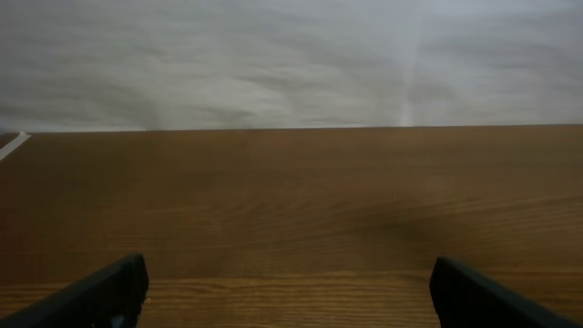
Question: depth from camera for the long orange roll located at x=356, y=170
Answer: I can't find the long orange roll in this picture.

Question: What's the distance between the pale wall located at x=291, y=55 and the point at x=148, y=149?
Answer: Roughly 0.33 m in a straight line.

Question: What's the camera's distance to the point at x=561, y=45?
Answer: I'd estimate 0.57 m.

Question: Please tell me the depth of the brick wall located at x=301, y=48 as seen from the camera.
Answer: I don't see the brick wall anywhere in the frame.

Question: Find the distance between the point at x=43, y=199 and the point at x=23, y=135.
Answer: Approximately 0.30 m.

